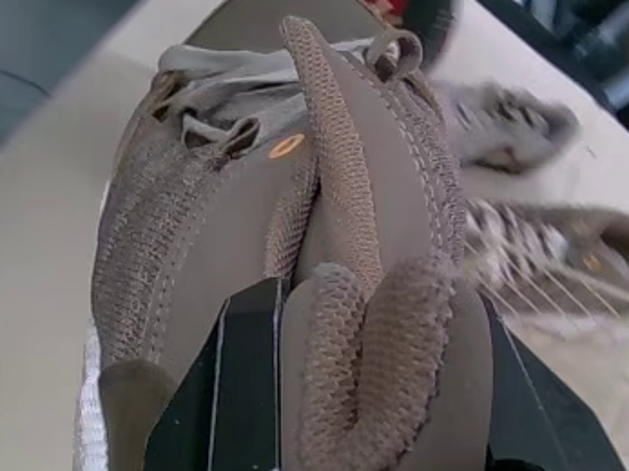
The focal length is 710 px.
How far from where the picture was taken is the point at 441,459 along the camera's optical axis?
0.060m

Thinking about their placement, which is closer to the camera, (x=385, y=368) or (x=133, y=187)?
(x=385, y=368)

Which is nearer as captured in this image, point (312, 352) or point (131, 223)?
point (312, 352)

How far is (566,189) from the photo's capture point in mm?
675

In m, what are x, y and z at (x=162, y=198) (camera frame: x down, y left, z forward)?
(-0.007, 0.029, 0.134)

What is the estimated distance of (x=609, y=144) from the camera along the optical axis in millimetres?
738

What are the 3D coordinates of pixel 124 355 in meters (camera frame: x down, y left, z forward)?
(0.020, 0.032, 0.115)

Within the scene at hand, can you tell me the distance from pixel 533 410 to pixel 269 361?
25 mm

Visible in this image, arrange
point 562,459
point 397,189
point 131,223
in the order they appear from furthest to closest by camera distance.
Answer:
1. point 131,223
2. point 397,189
3. point 562,459

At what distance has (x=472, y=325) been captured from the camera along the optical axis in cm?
6.6

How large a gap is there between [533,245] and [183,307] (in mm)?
434

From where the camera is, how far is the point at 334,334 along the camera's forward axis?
6.9 centimetres

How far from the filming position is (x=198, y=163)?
0.452 feet

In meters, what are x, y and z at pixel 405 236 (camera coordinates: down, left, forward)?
(0.000, -0.011, 0.090)

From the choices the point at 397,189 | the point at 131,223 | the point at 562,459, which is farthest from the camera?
the point at 131,223

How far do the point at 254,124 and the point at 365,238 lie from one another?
0.198 feet

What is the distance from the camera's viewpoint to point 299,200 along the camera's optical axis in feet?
0.347

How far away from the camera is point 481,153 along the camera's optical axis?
0.579 metres

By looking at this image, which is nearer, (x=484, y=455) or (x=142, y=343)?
(x=484, y=455)

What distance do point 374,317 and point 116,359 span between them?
0.205 feet

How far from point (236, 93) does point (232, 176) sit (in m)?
0.047

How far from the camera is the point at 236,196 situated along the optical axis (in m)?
0.116
